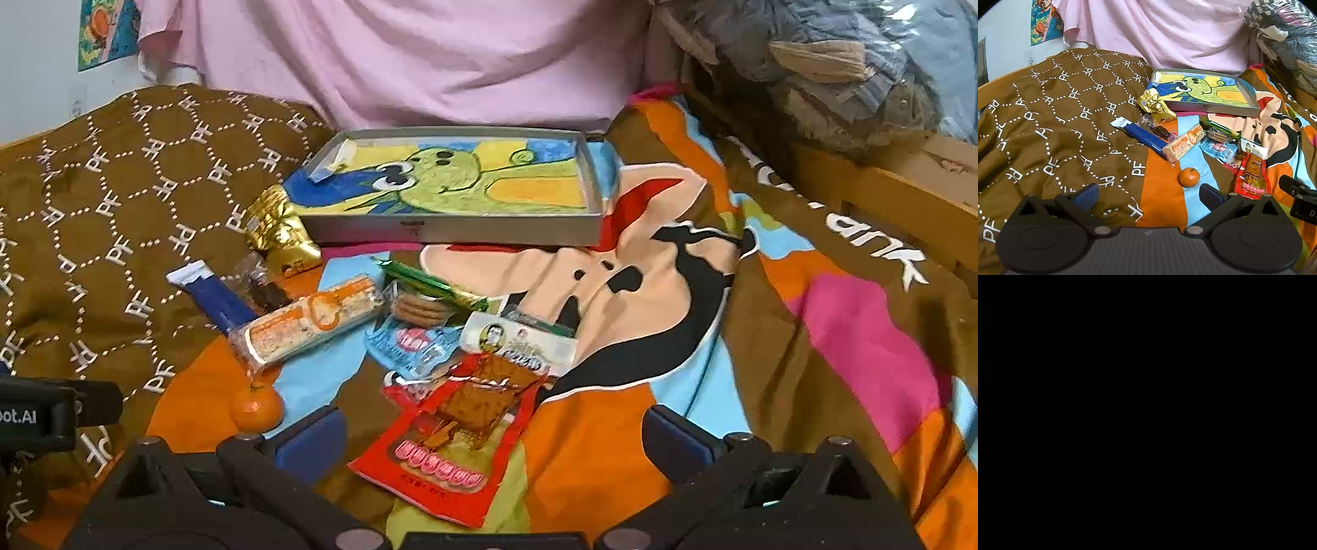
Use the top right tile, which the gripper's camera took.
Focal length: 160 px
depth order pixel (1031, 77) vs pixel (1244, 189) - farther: pixel (1031, 77)
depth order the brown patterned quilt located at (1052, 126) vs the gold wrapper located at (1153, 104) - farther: gold wrapper
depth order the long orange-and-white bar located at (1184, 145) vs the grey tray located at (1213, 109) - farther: grey tray
